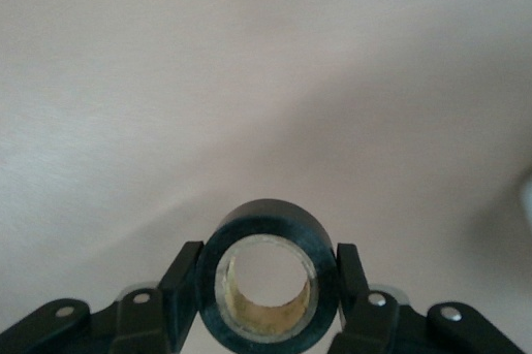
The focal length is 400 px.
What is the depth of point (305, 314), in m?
0.137
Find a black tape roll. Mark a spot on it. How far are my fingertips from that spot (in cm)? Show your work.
Where the fingertips would meet: pixel (269, 280), depth ~ 16.4 cm
Black tape roll: pixel (264, 333), depth ~ 13.6 cm
Ahead = object depth - fingertip depth = 13.6 - 16.4 = -2.8 cm
Right of the fingertips ~ 0.0 cm
Down from the fingertips ~ 0.8 cm
Straight-line distance = sqrt(ahead**2 + right**2 + down**2) = sqrt((-2.8)**2 + 0.0**2 + 0.8**2) = 2.9 cm
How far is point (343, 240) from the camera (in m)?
0.253
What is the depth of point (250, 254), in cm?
24.7
